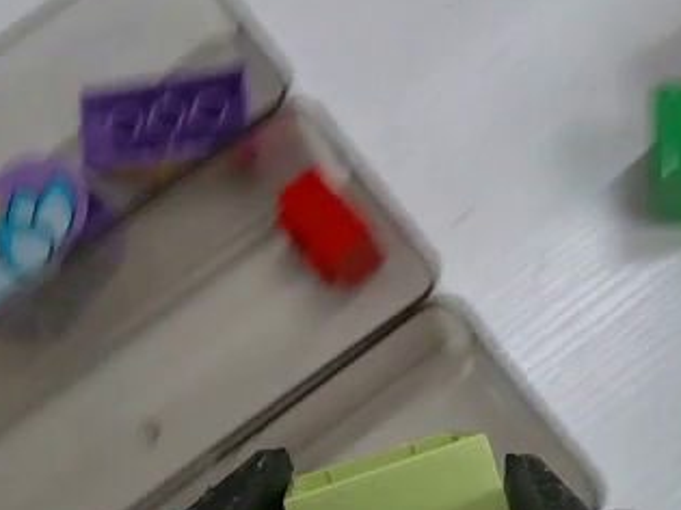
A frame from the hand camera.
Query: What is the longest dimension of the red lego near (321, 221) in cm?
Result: 4.2 cm
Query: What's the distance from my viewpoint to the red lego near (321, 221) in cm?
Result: 28.1 cm
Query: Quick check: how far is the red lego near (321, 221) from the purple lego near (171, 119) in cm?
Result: 7.8 cm
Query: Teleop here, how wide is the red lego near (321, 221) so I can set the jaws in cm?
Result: 2.2 cm
